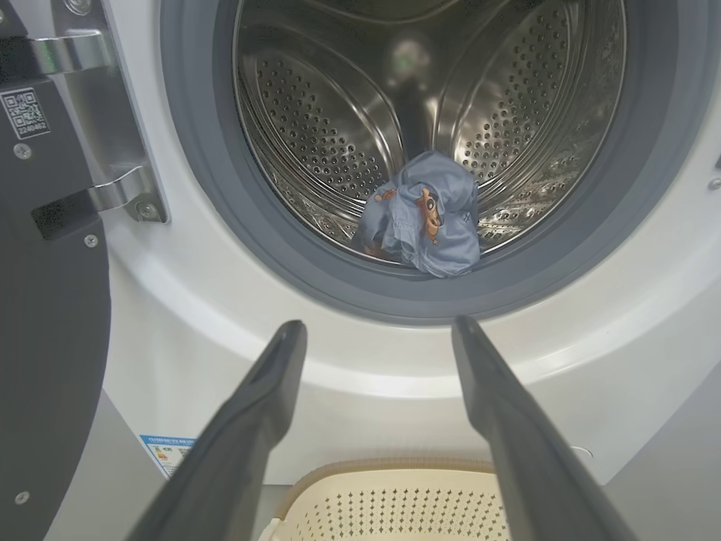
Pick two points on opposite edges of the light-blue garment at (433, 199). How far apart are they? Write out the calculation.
True size ≈ 10.1 cm
Edge pixels: (410, 264), (448, 157)
Apparent size = sqrt((448 - 410)^2 + (264 - 157)^2) = 114 px
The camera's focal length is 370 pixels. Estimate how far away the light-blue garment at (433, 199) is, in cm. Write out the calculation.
Distance = focal length * true size / apparent size = 370 * 10.1 / 114 = 32.8 cm
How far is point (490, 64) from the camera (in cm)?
44.7
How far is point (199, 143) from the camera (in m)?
0.216
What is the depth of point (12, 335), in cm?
16.2
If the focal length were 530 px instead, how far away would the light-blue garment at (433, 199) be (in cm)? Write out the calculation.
Distance = focal length * true size / apparent size = 530 * 10.1 / 114 = 47.0 cm
